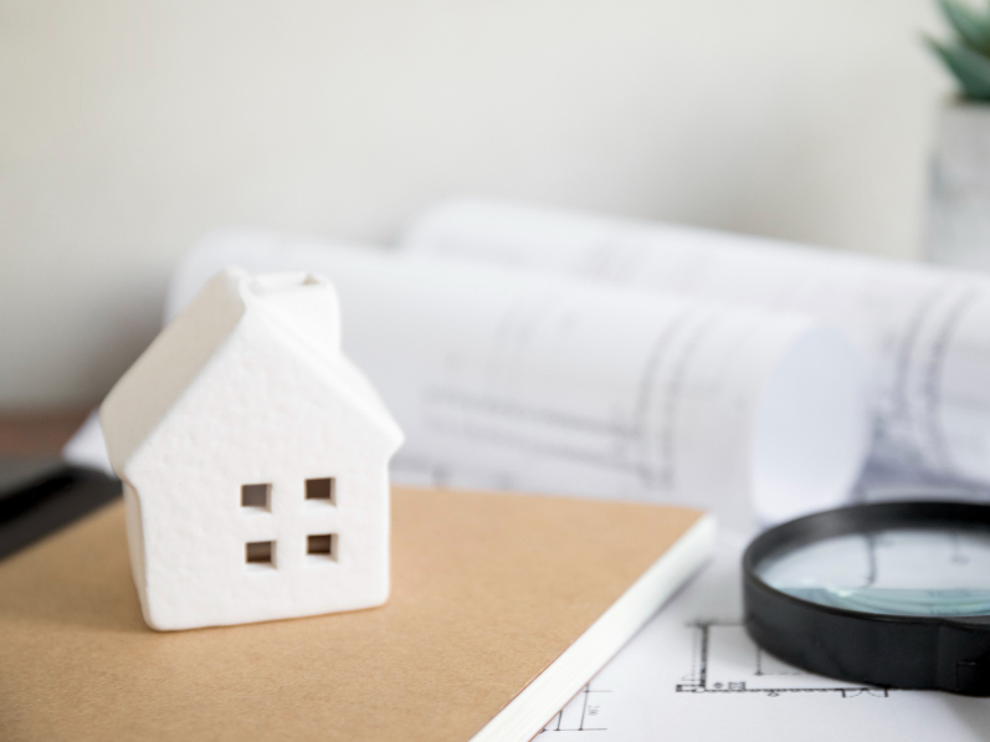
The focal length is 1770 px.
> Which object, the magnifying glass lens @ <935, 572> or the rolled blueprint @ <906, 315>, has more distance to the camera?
rolled blueprint
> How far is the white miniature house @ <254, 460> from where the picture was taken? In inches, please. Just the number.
15.1
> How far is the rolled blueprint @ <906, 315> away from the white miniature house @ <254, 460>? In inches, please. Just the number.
8.5
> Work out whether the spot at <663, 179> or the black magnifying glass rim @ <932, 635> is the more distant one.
spot at <663, 179>
